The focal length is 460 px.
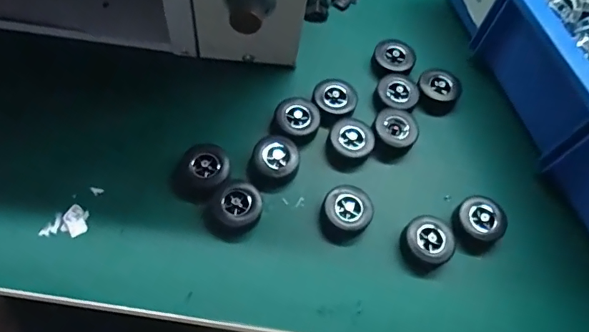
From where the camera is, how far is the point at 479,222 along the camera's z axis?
13.97 inches

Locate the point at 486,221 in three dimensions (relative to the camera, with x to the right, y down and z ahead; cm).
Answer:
(14.6, 4.2, 35.4)

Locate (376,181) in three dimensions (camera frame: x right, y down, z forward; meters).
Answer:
(0.069, 0.013, 0.392)

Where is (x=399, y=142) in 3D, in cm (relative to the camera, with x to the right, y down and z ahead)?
(8.6, -1.9, 38.1)

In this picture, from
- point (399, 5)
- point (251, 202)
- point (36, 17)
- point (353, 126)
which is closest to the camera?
point (251, 202)

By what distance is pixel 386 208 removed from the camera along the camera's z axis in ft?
1.283

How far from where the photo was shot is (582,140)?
0.333 metres

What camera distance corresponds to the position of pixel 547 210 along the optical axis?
0.383m

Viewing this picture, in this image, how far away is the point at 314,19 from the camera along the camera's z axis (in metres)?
0.444

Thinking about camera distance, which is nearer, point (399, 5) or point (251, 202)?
point (251, 202)

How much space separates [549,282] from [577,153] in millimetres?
112

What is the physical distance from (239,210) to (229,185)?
2.0 centimetres

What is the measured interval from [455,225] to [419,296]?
0.076 metres

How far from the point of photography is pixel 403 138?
0.381m

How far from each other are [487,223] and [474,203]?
0.018m

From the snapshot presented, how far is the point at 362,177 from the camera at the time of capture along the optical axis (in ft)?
1.278

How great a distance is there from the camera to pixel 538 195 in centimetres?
38.5

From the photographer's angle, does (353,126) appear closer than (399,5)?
Yes

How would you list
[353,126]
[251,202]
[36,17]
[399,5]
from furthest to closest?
1. [399,5]
2. [36,17]
3. [353,126]
4. [251,202]

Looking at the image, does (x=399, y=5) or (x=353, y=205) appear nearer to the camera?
(x=353, y=205)

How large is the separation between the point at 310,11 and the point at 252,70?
0.264 ft

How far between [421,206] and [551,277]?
0.386 ft

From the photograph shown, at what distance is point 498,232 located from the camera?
355 millimetres
